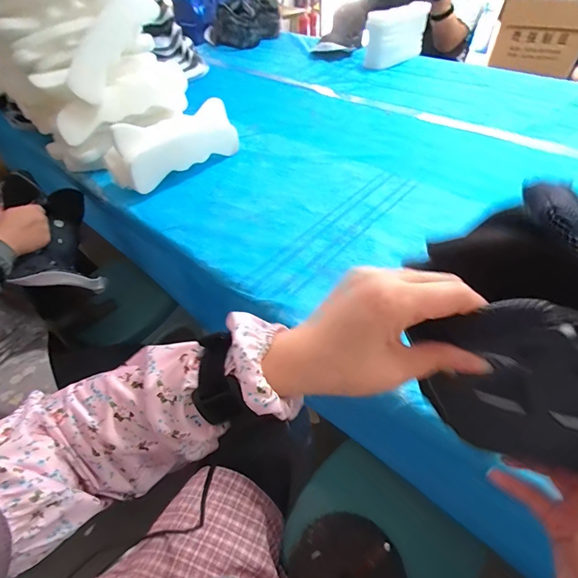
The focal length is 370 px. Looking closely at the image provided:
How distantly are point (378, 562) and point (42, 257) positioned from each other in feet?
2.799

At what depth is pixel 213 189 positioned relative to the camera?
0.756m

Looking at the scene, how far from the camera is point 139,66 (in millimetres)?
858

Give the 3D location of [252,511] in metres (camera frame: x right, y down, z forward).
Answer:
(-0.053, 0.324, 0.539)

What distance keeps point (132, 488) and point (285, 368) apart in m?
0.164

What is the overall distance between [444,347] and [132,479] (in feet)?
0.809

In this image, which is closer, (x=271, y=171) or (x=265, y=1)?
(x=271, y=171)

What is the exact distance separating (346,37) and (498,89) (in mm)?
567

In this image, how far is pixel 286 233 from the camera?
643 mm

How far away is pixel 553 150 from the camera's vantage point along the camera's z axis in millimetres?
806

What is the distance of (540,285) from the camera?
25.1 cm

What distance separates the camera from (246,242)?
2.073ft

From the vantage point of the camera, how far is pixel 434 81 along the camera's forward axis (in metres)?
1.151

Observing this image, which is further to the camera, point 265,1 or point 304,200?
point 265,1

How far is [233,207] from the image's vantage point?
71.7 centimetres

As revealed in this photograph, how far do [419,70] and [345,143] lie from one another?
0.625 meters

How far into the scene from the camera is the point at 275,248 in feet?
2.010

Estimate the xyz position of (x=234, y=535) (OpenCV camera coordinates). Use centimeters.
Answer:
(-7.5, 34.3, 51.5)

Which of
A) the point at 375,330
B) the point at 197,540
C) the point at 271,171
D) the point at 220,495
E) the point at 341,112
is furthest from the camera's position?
the point at 341,112

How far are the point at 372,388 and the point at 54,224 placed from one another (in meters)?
0.917

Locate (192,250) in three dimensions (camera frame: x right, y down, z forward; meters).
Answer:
(-0.167, -0.066, 0.638)

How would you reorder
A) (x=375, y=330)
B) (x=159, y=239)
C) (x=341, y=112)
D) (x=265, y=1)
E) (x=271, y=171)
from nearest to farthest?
(x=375, y=330) → (x=159, y=239) → (x=271, y=171) → (x=341, y=112) → (x=265, y=1)

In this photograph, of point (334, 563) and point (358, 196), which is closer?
point (334, 563)
